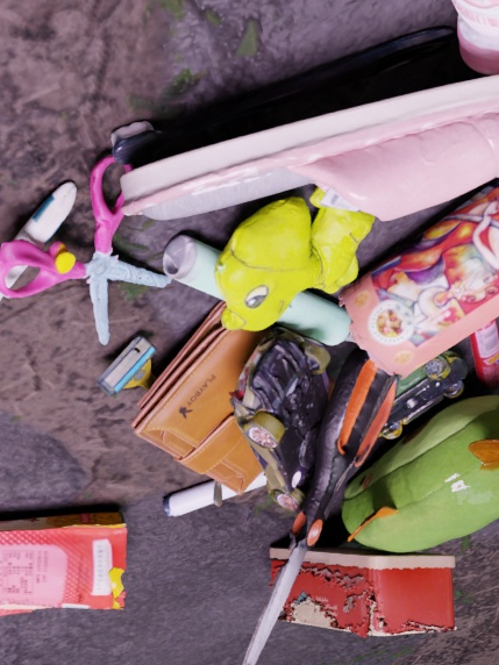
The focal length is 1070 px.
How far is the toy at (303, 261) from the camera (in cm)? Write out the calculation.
Edges: (220, 295), (374, 217)
Physical size ≈ 9.8 cm
Size in pixels = √((374 − 220)² + (295 − 217)²) = 173 px
Distance = focal length × physical size / size in pixels = 1070 × 9.8 / 173 = 60.6 cm
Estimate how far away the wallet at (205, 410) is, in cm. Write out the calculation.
Edges: (268, 333), (183, 466)
Physical size ≈ 10.6 cm
Size in pixels = √((268 − 183)² + (466 − 333)²) = 158 px
Distance = focal length × physical size / size in pixels = 1070 × 10.6 / 158 = 71.8 cm
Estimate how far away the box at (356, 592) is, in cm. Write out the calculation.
Edges: (289, 595), (454, 606)
Physical size ≈ 13.9 cm
Size in pixels = √((454 − 289)² + (606 − 595)²) = 165 px
Distance = focal length × physical size / size in pixels = 1070 × 13.9 / 165 = 90.1 cm
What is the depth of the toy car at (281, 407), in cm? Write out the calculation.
Edges: (312, 340), (273, 500)
Physical size ≈ 10.6 cm
Size in pixels = √((312 − 273)² + (500 − 340)²) = 165 px
Distance = focal length × physical size / size in pixels = 1070 × 10.6 / 165 = 68.7 cm
